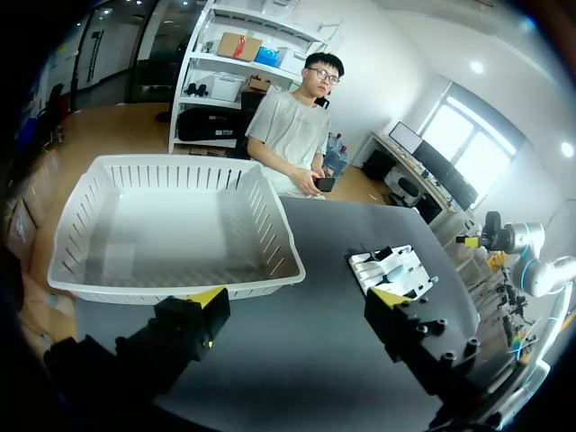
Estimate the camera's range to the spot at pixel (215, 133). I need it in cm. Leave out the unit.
157.3
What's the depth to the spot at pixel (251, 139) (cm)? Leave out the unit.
77.8
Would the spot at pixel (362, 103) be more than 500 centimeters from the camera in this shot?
No.
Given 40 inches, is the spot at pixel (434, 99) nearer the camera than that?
No.
